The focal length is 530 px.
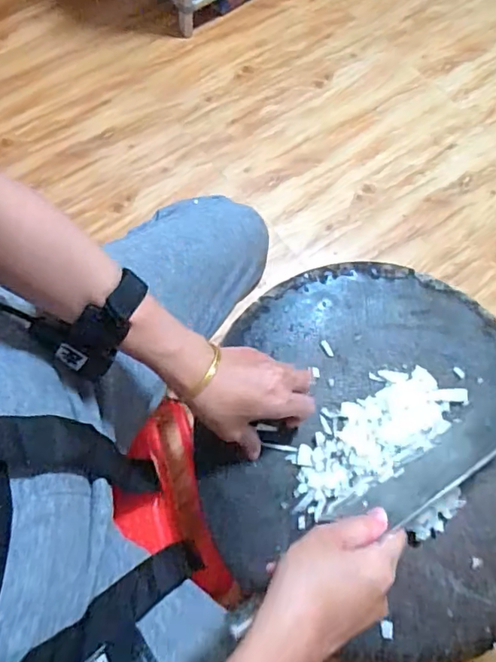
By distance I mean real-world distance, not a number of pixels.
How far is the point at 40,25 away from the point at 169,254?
1.11 metres

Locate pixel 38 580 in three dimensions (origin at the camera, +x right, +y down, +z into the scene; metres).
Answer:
(-0.130, 0.144, 0.354)

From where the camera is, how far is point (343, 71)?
4.140ft

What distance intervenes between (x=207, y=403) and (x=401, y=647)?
0.26 meters

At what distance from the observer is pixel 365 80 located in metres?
1.26

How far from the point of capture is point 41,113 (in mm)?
1220

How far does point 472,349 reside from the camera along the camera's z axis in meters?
0.56

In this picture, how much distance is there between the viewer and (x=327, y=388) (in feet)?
1.76

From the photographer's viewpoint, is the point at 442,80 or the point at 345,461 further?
the point at 442,80

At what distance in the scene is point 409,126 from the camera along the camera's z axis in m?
1.21

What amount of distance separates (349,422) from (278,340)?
0.334 ft

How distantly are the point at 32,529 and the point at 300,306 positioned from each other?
316mm

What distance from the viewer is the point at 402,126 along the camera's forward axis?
1.21m

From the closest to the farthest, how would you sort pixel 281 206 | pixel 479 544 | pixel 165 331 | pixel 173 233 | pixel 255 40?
pixel 165 331
pixel 479 544
pixel 173 233
pixel 281 206
pixel 255 40

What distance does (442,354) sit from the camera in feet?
1.82

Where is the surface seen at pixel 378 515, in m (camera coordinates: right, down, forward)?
(0.092, 0.122, 0.411)

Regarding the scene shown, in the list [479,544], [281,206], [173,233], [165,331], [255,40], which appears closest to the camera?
[165,331]

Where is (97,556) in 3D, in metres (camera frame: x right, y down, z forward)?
(-0.109, 0.152, 0.412)

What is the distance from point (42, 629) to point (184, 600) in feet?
0.53

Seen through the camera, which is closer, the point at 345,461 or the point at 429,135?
the point at 345,461

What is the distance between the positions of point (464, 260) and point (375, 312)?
66.9cm

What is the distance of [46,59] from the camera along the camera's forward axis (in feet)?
4.13

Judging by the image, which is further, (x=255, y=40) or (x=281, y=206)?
(x=255, y=40)
